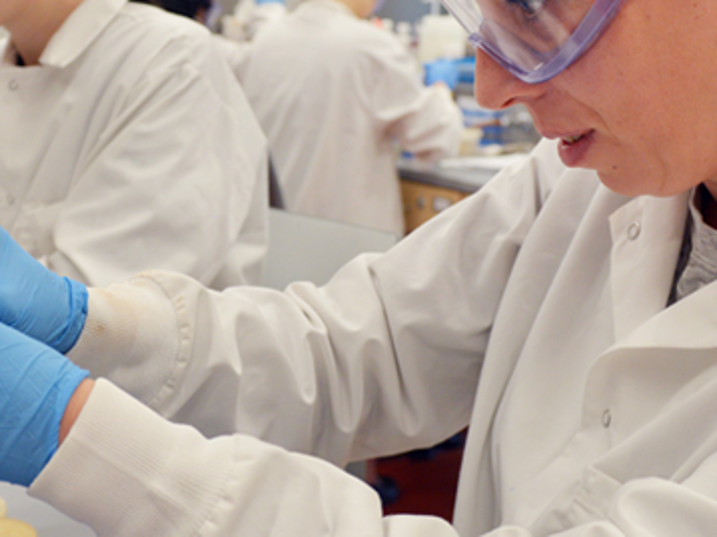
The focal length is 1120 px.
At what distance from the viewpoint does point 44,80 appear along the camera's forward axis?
1773 millimetres

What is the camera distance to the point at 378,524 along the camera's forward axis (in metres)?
0.75

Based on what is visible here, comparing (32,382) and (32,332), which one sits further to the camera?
(32,332)

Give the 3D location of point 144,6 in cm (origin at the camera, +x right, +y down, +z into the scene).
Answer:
(-35, -44, 181)

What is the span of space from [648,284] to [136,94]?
94 centimetres

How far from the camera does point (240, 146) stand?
5.71ft

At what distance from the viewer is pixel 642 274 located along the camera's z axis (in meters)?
0.99

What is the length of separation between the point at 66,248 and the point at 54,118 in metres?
0.28

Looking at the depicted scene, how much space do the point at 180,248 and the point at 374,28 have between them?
2.07 metres

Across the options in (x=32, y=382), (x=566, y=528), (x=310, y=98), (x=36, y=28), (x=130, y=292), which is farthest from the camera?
(x=310, y=98)

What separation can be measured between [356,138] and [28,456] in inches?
108

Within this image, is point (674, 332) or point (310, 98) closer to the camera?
point (674, 332)

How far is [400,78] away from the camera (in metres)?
3.40

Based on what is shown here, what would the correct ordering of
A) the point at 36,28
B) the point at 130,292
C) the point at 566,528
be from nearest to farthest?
the point at 566,528 → the point at 130,292 → the point at 36,28

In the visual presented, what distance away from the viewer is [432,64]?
14.2 ft

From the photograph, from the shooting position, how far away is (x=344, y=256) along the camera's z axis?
170cm

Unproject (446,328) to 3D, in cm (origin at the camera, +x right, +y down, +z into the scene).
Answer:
(9, 6, 116)

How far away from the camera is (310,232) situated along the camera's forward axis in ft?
5.94

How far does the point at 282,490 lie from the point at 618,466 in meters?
0.29

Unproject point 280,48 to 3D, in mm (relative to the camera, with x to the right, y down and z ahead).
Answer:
(-242, -683, 3440)

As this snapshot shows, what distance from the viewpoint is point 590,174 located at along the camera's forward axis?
1.14 metres

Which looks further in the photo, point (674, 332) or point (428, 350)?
point (428, 350)

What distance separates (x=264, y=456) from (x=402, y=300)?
1.46 ft
